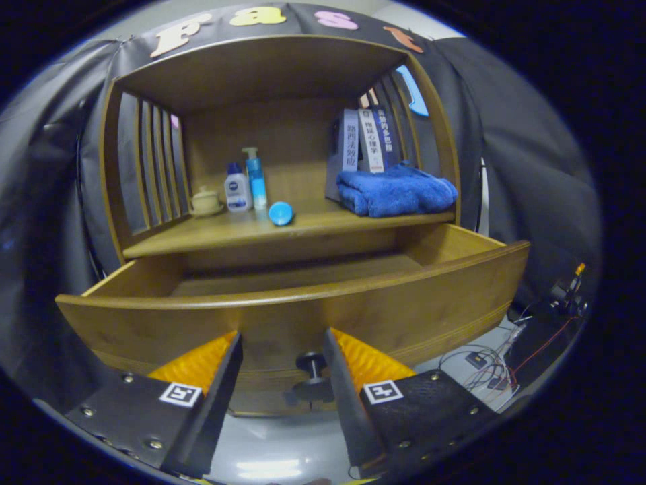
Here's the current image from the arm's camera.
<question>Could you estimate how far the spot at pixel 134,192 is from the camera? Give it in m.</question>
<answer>0.48 m</answer>
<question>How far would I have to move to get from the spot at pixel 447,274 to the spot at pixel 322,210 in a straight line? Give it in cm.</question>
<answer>26 cm</answer>
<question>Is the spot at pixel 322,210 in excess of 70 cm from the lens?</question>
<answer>No</answer>
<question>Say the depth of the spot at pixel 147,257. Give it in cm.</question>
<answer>24 cm</answer>
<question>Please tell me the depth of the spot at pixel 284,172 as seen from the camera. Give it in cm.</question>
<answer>56 cm</answer>
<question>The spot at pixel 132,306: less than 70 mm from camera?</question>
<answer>No</answer>
